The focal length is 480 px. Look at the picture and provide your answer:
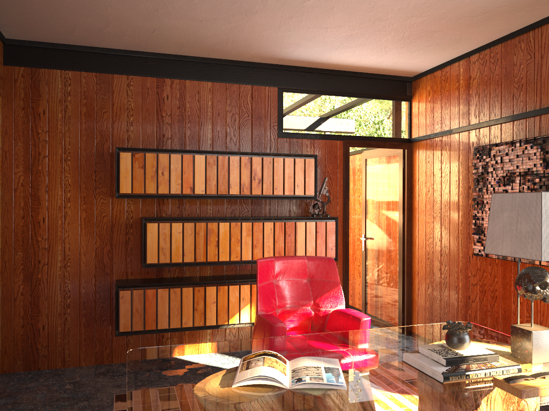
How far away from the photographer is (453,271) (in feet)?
13.5

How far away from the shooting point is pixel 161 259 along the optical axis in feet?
12.1

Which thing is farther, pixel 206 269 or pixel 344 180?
pixel 344 180

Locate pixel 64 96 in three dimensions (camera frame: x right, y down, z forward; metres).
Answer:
(-1.67, -0.87, 3.78)

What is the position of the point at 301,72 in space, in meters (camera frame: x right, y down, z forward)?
(0.24, -1.23, 4.37)

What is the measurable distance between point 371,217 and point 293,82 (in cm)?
177

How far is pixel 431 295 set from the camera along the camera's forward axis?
4.41 meters

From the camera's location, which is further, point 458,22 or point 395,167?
point 395,167

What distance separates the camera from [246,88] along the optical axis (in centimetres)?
422

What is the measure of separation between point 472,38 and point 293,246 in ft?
7.01

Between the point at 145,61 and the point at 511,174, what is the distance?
9.82 feet

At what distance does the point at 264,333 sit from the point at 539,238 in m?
1.52

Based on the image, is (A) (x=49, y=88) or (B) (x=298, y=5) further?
(A) (x=49, y=88)

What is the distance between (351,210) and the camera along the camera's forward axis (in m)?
5.98

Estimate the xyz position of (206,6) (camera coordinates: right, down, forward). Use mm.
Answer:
(-437, -1273, 3039)

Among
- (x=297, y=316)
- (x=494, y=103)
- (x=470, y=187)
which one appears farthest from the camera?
(x=470, y=187)

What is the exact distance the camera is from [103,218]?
152 inches

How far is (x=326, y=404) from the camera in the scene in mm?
1610

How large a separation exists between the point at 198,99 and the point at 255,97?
514 mm

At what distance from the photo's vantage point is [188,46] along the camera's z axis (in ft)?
12.5

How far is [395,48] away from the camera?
12.6ft

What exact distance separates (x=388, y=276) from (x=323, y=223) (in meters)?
1.29

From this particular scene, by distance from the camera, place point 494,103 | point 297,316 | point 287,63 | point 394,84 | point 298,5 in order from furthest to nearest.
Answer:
point 394,84 > point 287,63 > point 494,103 > point 297,316 > point 298,5
